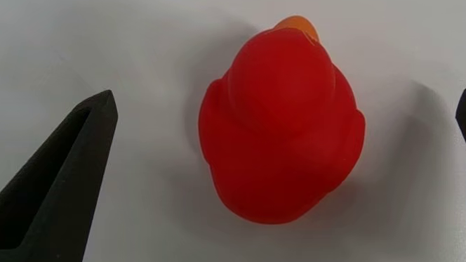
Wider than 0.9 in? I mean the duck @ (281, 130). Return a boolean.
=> True
